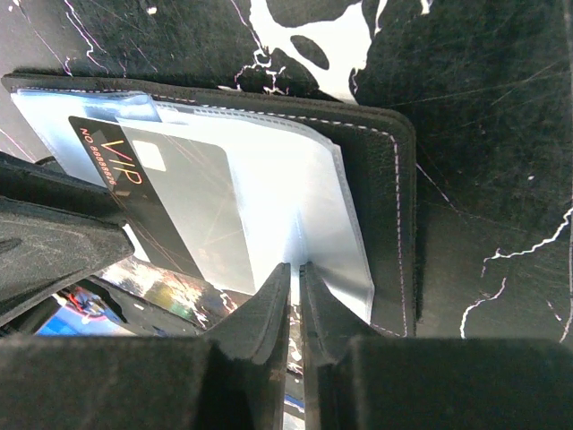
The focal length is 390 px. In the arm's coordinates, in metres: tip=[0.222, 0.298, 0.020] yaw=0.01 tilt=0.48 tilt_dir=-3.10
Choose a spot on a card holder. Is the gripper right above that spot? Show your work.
Card holder: pixel (370, 132)
Spot straight below the gripper: (287, 250)
Error right in the image ≈ 0.026 m
Error up in the image ≈ 0.073 m
Image right, in the arm's axes = (cos(yaw), sin(yaw)) = (cos(0.01), sin(0.01)) = (1.000, 0.010)
Image up, in the arm's axes = (-sin(yaw), cos(yaw)) = (-0.010, 1.000)
Move = error right × image right + error up × image up = 0.026 × (1.000, 0.010) + 0.073 × (-0.010, 1.000) = (0.025, 0.073) m
New position = tip + move = (0.222, 0.298) + (0.025, 0.073) = (0.247, 0.371) m
Length of the move = √(0.025² + 0.073²) = 0.077 m
Lined up (within 0.02 m)? 0.077 ≥ 0.02, so no
